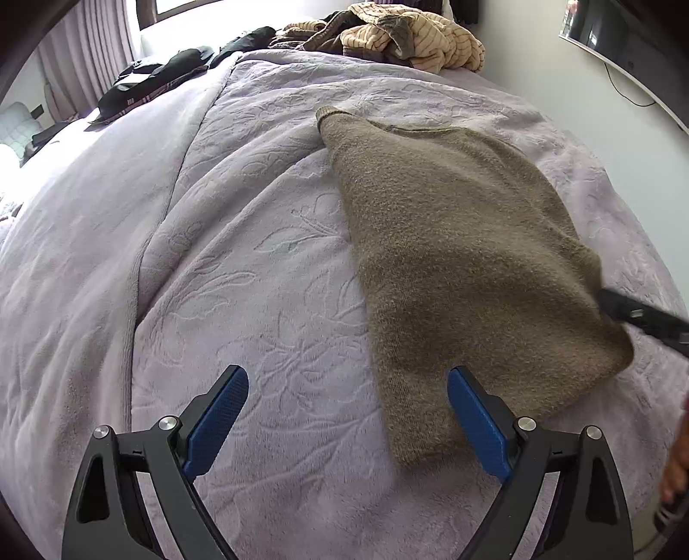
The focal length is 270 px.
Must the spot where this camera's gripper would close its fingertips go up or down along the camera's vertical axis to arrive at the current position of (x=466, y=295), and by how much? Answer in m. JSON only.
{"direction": "up", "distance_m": 0.034}

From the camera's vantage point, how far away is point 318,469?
0.11 metres

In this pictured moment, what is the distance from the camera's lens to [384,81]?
31.3 cm

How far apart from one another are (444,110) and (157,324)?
41.8 centimetres

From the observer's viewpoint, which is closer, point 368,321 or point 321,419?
point 321,419

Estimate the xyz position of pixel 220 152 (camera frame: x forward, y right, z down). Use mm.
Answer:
(248, -145, -162)

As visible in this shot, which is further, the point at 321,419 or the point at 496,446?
the point at 321,419

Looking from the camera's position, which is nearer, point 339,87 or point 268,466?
point 268,466

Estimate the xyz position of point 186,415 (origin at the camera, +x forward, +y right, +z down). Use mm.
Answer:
(72, -55, 41)

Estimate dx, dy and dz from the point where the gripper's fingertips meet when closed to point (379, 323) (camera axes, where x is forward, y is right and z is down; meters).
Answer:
(0.005, 0.017, -0.020)

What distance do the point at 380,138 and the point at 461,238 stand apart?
0.11 meters

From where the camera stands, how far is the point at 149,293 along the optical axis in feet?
0.54

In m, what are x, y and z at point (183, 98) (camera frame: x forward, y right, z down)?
(0.345, -0.327, -0.392)

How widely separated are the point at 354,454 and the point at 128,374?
159 mm

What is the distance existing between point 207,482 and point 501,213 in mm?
255

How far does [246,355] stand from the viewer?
0.14 m

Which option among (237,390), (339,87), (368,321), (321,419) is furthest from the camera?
(339,87)

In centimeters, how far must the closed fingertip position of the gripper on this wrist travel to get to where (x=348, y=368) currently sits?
1.3

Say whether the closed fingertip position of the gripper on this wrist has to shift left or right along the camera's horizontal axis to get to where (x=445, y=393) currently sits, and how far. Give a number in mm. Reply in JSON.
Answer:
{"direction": "right", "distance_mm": 48}

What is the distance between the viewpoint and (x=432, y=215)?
0.15 meters

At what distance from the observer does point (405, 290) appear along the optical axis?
0.432ft

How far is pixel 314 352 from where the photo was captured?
0.15 metres

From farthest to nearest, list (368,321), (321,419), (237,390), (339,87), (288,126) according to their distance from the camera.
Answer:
(339,87) → (288,126) → (368,321) → (321,419) → (237,390)

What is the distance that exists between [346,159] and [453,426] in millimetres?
185

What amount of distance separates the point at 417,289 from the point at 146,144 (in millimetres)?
419

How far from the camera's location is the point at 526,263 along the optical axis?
139mm

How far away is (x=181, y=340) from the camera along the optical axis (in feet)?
0.49
